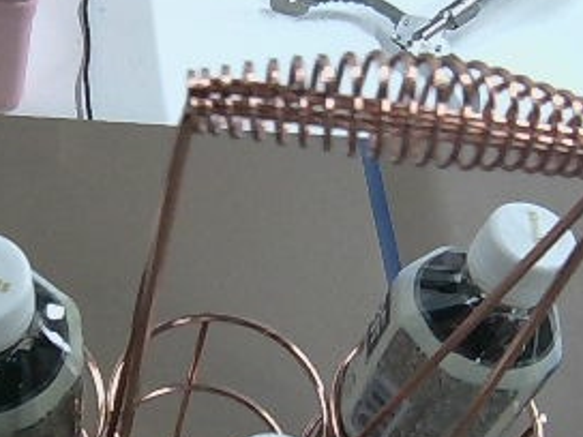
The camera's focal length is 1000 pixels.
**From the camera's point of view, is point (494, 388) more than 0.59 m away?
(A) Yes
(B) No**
B

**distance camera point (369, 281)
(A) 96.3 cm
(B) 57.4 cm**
B

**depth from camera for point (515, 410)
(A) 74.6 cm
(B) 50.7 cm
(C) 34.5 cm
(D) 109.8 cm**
C

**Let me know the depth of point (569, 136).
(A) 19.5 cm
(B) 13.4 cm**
A

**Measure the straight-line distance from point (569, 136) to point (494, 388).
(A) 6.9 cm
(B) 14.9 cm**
B

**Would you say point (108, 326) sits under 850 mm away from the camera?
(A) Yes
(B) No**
A

